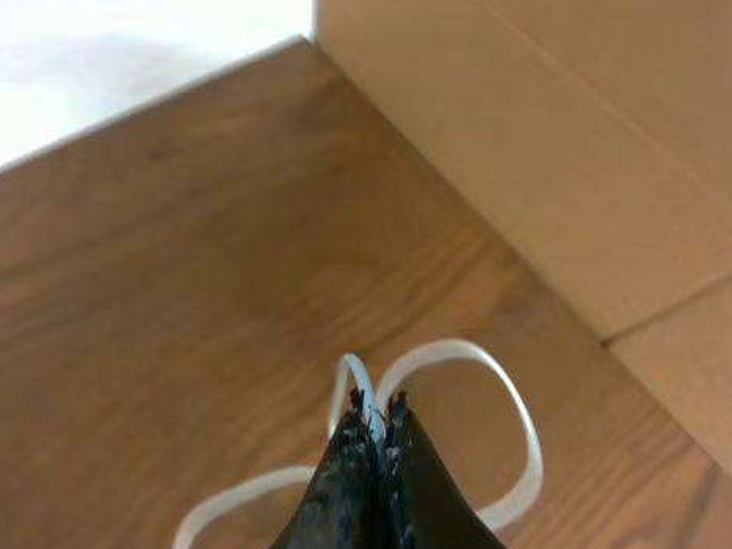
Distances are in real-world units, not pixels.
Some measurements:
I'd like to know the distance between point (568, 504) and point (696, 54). 29.9 centimeters
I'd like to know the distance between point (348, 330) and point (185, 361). 12.3 centimeters
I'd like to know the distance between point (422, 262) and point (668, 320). 18.8 centimeters
